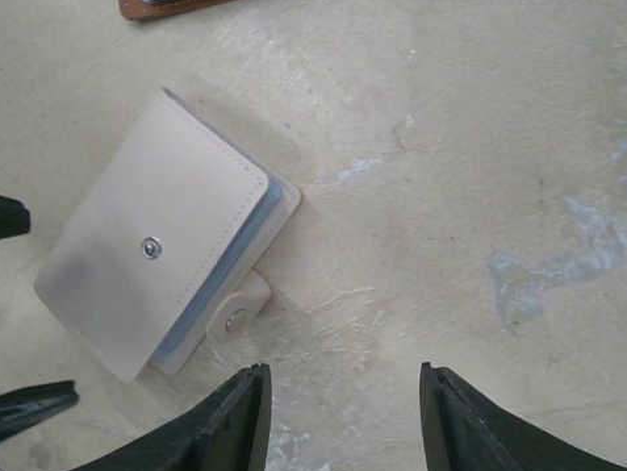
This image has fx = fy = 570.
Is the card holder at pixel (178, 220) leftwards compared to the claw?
yep

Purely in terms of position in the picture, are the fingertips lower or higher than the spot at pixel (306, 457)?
higher

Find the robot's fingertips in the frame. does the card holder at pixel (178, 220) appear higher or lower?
higher

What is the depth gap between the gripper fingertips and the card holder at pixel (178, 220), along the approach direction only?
about 0.098 m

